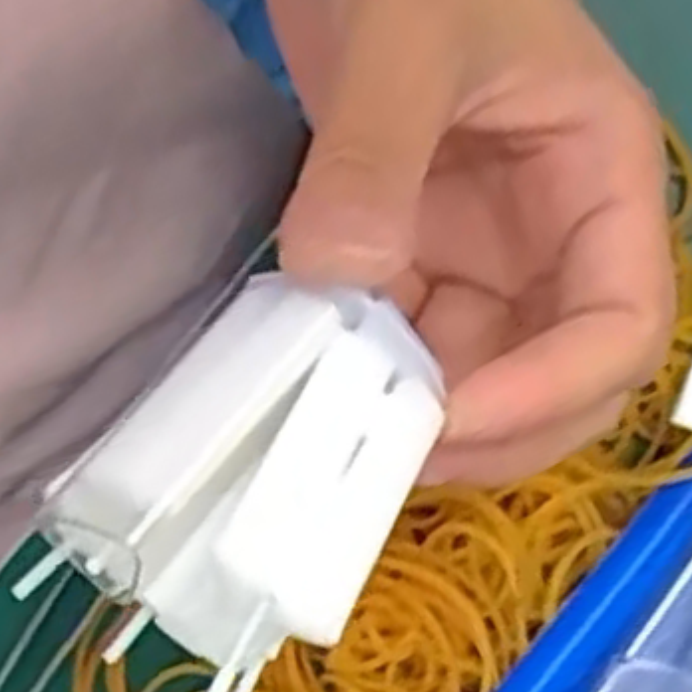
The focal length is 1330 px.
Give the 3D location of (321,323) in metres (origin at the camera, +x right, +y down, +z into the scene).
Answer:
(-0.004, -0.003, 0.206)

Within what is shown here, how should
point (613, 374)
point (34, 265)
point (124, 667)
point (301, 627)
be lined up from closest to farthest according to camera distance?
point (301, 627), point (613, 374), point (124, 667), point (34, 265)

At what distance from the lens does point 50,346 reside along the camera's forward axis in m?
0.376

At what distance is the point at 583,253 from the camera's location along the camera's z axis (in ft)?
0.794

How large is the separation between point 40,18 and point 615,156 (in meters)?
0.121

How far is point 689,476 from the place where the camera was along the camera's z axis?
0.973ft

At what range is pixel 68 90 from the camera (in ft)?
1.002

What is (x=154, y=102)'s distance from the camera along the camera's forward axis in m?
0.334

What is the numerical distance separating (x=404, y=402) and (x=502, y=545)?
9.1cm

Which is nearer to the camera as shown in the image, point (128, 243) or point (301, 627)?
point (301, 627)

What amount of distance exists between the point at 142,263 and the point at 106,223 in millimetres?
24

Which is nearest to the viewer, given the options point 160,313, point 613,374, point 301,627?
point 301,627

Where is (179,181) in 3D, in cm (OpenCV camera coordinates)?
(-4.6, -4.5, 37.4)

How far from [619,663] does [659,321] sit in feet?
0.319

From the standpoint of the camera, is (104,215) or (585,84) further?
(104,215)

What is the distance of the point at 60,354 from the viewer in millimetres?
381

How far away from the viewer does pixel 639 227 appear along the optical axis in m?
0.236

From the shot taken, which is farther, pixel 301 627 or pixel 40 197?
pixel 40 197

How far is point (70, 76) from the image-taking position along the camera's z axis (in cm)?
30.0

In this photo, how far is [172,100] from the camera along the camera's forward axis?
0.339 meters

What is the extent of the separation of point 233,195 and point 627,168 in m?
0.176

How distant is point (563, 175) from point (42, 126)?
0.128m

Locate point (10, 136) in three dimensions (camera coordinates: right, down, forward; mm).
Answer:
(-76, -47, 307)
